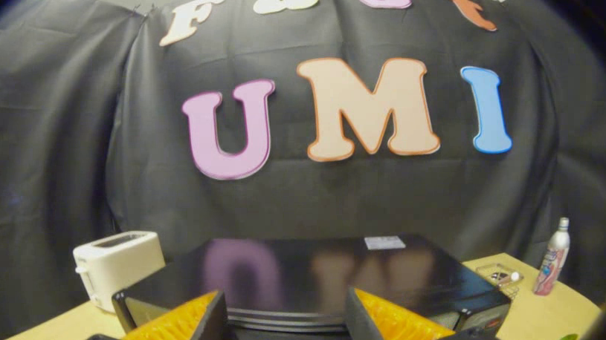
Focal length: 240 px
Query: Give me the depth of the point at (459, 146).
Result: About 0.58 m.
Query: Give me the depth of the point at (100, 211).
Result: About 0.64 m.
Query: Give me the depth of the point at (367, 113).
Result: About 0.60 m.
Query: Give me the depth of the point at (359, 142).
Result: About 0.61 m.
